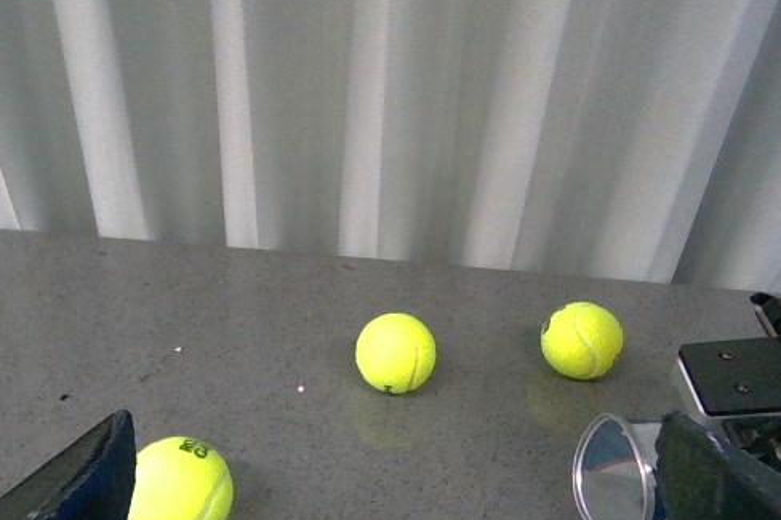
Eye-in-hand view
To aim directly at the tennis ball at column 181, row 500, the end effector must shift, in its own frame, down.
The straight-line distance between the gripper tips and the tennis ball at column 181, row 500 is 30.5 cm.
